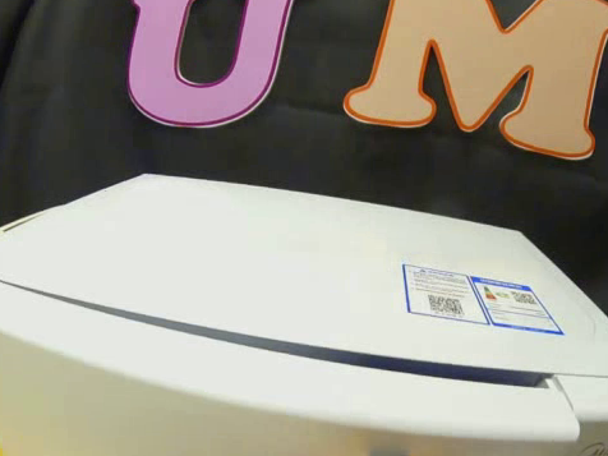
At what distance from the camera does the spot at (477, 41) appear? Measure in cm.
I'd say 44.9 cm.

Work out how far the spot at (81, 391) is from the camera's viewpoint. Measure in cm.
Approximately 13.6 cm.

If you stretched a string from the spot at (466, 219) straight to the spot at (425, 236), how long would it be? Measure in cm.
~27.2 cm

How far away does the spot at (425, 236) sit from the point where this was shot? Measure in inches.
Around 11.6 in.

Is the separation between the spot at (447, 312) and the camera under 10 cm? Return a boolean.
false

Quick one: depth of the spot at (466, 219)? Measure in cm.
53.2 cm, roughly.

